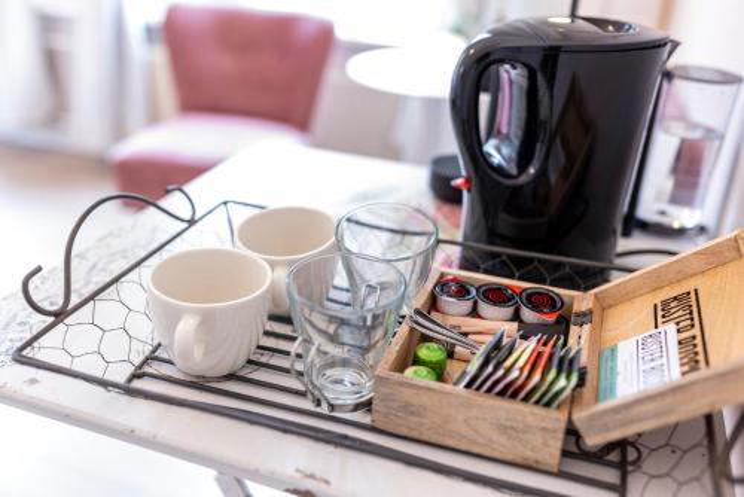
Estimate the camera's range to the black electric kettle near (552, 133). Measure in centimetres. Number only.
92.0
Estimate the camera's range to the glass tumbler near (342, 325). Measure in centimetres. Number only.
80.1
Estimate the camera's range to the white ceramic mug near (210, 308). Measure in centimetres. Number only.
80.9
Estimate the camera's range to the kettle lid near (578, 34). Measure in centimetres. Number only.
89.1
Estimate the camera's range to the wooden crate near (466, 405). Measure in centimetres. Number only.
77.1
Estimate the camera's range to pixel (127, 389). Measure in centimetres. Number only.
82.3
